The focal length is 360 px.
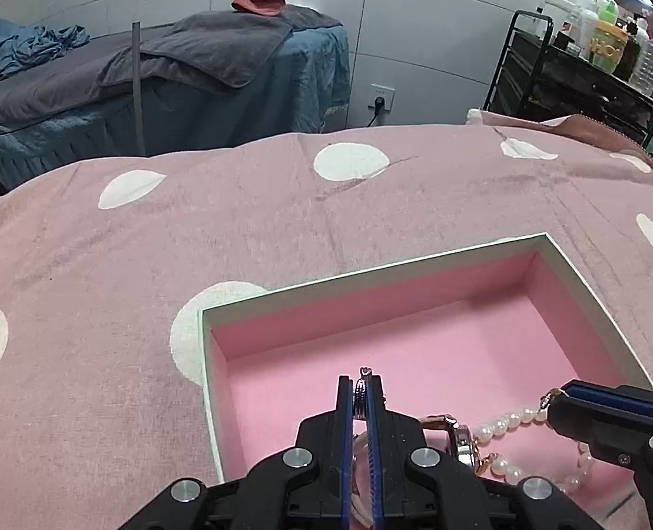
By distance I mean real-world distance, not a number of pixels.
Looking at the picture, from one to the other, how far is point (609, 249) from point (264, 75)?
666mm

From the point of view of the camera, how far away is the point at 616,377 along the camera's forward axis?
140 mm

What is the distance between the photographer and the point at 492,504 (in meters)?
0.062

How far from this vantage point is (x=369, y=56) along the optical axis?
1.136 m

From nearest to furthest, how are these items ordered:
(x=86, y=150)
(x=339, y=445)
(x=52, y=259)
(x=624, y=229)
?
(x=339, y=445), (x=52, y=259), (x=624, y=229), (x=86, y=150)

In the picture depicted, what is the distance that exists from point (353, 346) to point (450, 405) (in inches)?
2.46

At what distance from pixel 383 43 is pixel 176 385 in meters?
1.272

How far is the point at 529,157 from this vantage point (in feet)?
1.050

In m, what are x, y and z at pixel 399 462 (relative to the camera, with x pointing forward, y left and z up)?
(0.077, -0.017, -0.048)

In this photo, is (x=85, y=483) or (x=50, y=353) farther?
(x=50, y=353)

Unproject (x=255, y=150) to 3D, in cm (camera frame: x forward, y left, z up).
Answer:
(33.4, 6.9, 11.1)

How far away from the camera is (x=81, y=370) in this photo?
17.0 cm

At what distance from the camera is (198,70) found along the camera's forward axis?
59.8cm

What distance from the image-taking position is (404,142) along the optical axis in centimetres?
35.1

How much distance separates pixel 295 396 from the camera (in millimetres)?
177

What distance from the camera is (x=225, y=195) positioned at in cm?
28.1

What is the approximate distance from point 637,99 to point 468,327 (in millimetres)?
835

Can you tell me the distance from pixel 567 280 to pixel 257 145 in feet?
0.966

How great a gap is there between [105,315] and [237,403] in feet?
0.347

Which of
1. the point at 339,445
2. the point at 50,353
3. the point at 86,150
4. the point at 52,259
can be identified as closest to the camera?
the point at 339,445

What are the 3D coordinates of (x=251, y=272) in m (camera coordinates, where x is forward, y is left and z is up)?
(0.230, 0.049, -0.005)

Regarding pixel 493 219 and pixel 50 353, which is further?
pixel 493 219

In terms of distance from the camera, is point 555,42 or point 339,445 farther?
point 555,42
